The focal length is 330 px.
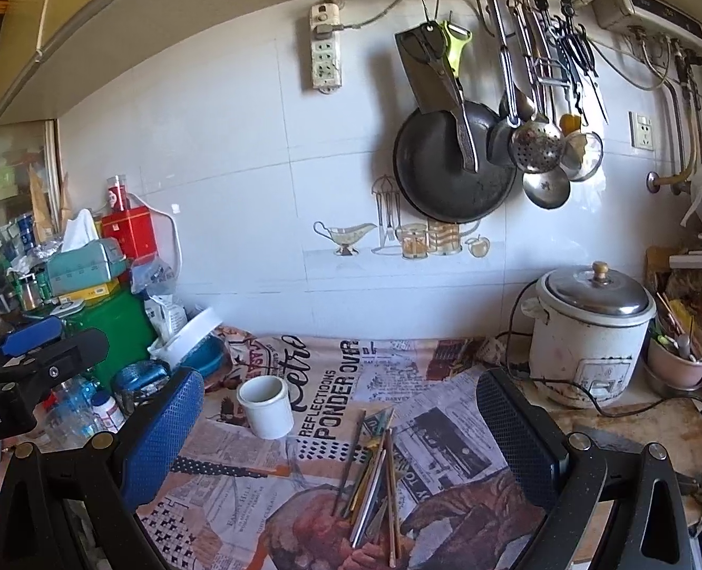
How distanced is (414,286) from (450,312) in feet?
0.343

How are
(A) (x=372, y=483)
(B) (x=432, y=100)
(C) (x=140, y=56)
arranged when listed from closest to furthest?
(A) (x=372, y=483)
(B) (x=432, y=100)
(C) (x=140, y=56)

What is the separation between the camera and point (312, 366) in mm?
760

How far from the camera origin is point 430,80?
0.475 meters

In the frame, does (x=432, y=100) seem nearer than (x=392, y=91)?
Yes

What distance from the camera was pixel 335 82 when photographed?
0.551m

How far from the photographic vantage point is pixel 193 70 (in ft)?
1.960

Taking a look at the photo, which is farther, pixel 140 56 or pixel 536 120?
pixel 140 56

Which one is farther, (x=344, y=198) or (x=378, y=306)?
(x=378, y=306)

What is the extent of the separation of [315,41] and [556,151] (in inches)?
20.04

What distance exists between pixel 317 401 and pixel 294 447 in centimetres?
13.2

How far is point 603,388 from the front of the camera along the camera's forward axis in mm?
430

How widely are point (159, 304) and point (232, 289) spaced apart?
7.90 inches

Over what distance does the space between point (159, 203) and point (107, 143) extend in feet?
0.975

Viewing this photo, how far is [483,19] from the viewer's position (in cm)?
46.0

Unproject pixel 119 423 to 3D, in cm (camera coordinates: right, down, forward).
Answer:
(-49.9, 30.6, 52.9)

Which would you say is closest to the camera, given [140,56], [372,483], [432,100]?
[372,483]

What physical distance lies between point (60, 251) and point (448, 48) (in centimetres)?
97.2

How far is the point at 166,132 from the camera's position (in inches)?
26.23

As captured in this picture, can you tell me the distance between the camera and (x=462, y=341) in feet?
2.321

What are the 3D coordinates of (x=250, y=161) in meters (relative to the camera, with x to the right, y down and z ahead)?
(-0.224, -0.275, 0.666)

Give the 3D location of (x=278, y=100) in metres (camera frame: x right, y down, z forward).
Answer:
(-0.154, -0.396, 0.606)

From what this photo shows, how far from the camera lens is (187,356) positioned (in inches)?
26.62
